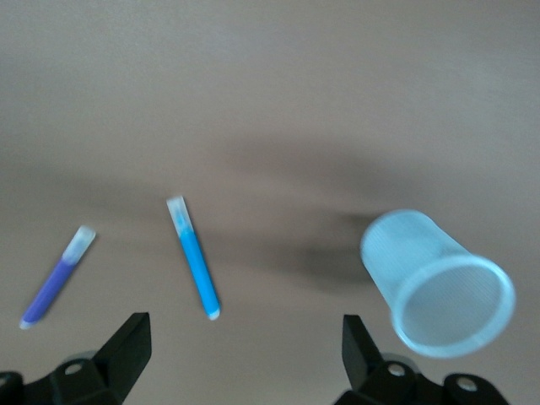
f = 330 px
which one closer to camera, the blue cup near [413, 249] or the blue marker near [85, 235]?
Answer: The blue cup is the nearer one.
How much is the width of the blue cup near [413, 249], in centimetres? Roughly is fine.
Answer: 8 centimetres, roughly.
